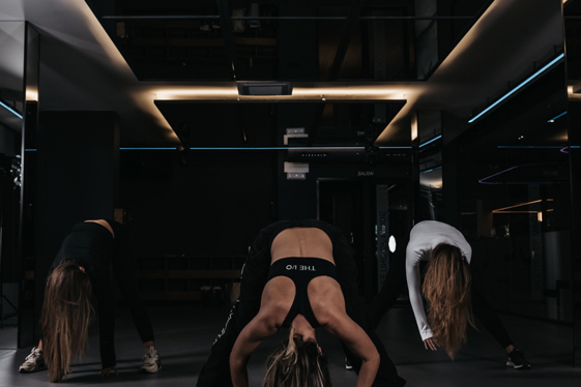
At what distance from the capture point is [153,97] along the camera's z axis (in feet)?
23.3

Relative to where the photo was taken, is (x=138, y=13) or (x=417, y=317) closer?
(x=417, y=317)

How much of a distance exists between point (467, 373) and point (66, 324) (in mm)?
2724

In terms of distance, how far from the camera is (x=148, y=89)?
675 centimetres

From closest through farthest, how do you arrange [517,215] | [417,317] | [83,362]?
1. [417,317]
2. [83,362]
3. [517,215]

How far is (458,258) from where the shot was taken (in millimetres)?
3418

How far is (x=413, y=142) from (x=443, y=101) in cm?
88

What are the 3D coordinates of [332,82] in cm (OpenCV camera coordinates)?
(53, -139, 647)

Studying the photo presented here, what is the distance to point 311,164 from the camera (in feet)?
33.3

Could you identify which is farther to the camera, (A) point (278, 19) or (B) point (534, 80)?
(B) point (534, 80)

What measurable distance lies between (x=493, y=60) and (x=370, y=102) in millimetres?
1733

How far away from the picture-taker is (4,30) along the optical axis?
16.3 ft

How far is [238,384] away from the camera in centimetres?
206

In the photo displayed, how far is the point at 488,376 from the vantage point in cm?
346

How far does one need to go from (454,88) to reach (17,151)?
17.5ft

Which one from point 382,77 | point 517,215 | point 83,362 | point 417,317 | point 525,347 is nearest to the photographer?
point 417,317

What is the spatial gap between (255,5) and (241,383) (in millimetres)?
4182

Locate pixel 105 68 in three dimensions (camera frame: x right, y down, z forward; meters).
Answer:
(-2.22, -1.49, 6.07)

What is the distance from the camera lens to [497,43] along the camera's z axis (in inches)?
221

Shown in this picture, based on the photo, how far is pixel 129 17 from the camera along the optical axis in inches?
199

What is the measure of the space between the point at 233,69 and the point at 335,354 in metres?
3.45

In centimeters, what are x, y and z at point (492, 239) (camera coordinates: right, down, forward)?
(329, 76, 832)
